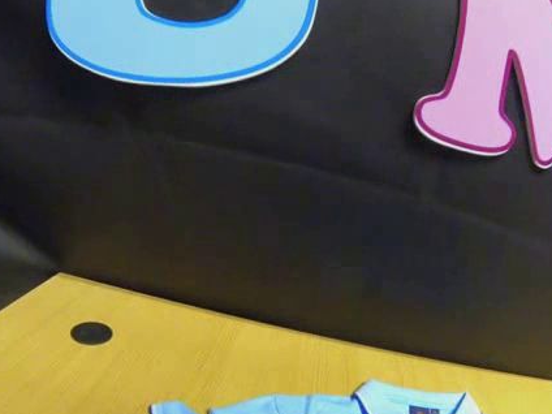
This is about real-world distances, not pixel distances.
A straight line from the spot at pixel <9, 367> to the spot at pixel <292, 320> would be 35.3 centimetres long.
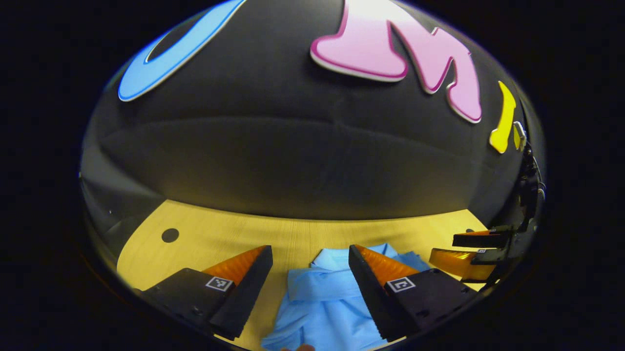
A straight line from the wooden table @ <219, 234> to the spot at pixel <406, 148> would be 37.4 centimetres long.
